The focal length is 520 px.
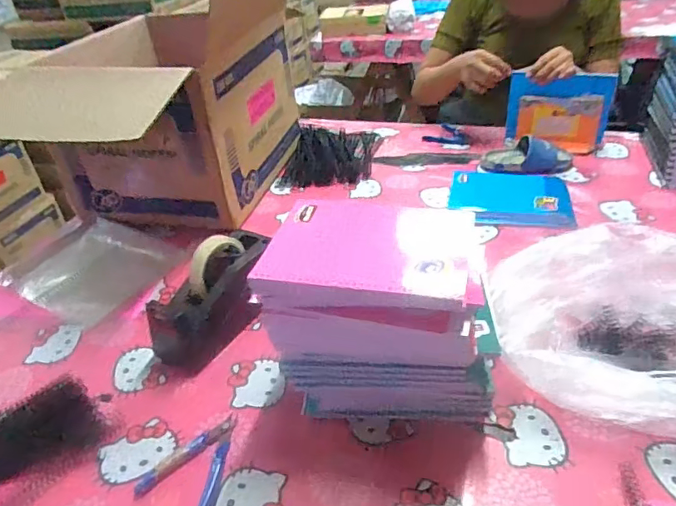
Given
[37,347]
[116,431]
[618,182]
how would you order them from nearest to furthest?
[116,431] → [37,347] → [618,182]

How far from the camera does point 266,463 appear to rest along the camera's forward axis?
1.842 ft

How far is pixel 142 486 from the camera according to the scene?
1.780 feet

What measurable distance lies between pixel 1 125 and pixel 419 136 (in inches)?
33.64

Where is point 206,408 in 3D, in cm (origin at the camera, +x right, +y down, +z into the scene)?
(-15.9, 18.7, 62.7)

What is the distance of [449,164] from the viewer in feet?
3.664

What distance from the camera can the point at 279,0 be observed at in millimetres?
1059

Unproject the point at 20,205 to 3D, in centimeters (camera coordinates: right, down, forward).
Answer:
(-132.8, -19.7, 217.1)

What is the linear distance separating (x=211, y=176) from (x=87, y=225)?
289mm

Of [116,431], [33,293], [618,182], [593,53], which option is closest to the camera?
[116,431]

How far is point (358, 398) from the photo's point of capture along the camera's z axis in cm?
59.3

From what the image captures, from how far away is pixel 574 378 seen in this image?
546 millimetres

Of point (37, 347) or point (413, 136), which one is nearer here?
point (37, 347)

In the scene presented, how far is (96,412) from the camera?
0.631 m

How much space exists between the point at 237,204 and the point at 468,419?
566 mm

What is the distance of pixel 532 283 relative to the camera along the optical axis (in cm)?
65.6

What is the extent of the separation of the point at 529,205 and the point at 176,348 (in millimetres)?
644

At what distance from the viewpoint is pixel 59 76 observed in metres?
0.784

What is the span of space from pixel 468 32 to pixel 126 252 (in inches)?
37.91

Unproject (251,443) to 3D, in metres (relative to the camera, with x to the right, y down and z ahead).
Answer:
(-0.096, 0.214, 0.581)

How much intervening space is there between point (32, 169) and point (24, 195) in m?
0.114

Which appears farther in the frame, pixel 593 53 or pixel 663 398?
pixel 593 53

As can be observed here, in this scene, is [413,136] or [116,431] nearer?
[116,431]
